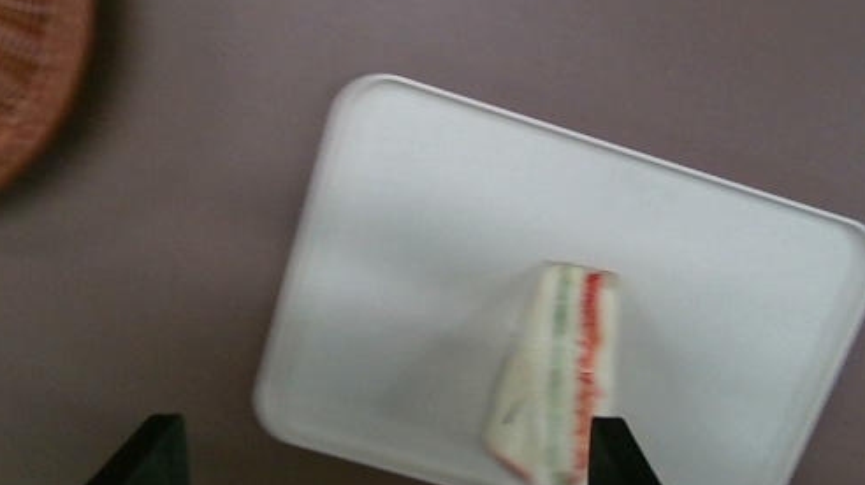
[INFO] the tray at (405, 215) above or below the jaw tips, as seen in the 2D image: above
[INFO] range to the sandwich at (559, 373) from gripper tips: 264 mm
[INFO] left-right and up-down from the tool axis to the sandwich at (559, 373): 83 mm right and 89 mm down
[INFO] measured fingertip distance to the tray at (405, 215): 290 mm
